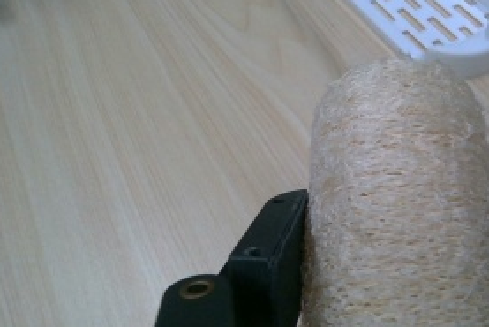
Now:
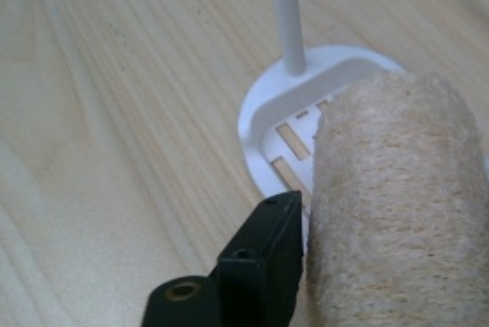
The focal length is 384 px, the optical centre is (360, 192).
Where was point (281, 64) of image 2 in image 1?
out of view
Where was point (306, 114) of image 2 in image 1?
out of view
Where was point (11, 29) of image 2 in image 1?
out of view
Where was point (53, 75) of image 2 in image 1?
out of view
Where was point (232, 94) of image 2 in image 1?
out of view
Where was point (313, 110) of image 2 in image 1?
out of view
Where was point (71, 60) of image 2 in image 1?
out of view
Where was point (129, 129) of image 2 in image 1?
out of view
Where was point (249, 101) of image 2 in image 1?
out of view
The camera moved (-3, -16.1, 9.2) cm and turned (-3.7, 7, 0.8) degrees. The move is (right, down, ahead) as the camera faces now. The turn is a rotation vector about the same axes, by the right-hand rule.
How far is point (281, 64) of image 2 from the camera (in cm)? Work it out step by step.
In image 1: out of view, so can't triangulate
Depth by eye ~ 13.8 cm
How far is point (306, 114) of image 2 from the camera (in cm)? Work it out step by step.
In image 1: out of view, so can't triangulate
Depth by eye ~ 14.6 cm
